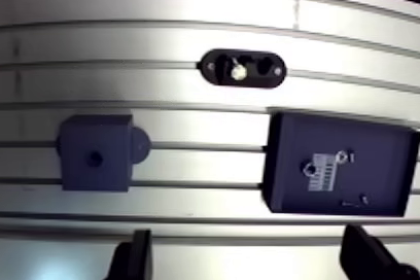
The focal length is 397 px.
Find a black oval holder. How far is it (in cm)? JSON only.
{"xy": [210, 67], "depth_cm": 44.9}
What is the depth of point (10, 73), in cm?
45.1
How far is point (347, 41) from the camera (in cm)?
45.4
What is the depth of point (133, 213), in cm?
52.0
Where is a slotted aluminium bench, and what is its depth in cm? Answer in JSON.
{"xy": [1, 205], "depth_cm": 51.0}
